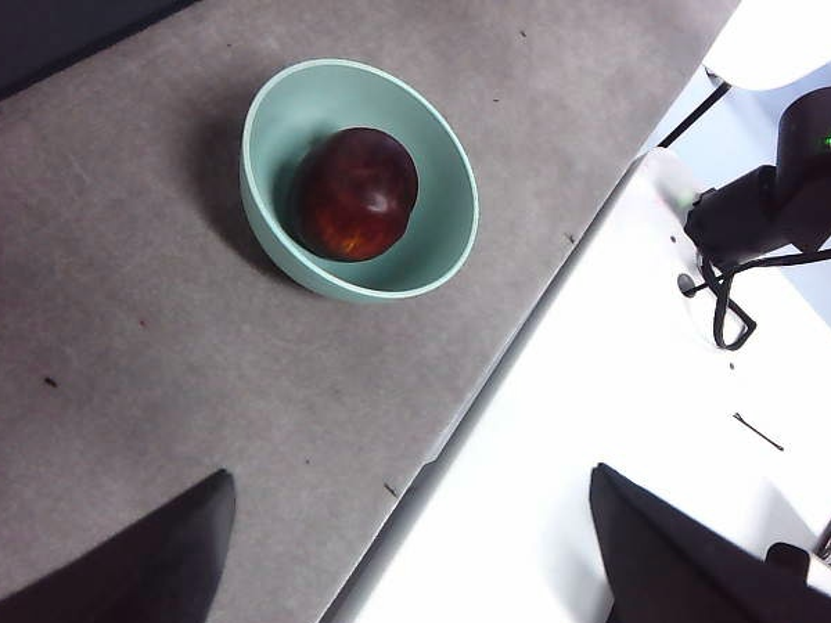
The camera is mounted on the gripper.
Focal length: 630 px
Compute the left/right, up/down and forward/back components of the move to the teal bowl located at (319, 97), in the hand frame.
left 49 mm, up 71 mm, forward 232 mm

